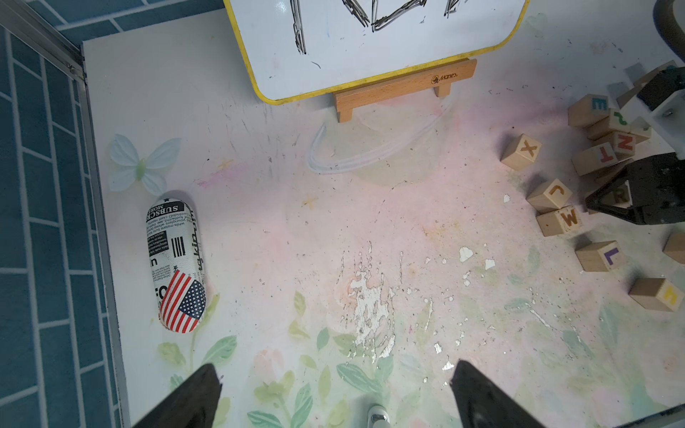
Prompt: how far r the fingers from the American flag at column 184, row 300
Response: ~0.272 metres.

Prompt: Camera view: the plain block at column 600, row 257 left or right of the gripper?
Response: Right.

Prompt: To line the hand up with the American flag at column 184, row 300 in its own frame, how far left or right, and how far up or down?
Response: Left 0.184 metres, down 0.117 metres.

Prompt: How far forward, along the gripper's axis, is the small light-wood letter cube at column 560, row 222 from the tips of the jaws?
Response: ~0.220 metres.

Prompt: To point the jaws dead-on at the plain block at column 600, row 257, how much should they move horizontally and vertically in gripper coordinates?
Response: Right 0.341 metres, down 0.080 metres.

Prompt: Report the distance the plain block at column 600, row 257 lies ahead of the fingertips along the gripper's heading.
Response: ~0.196 metres.

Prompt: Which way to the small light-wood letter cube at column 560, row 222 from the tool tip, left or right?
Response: Right.

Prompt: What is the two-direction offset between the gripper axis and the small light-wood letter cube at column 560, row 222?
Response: Right 0.293 metres, down 0.045 metres.

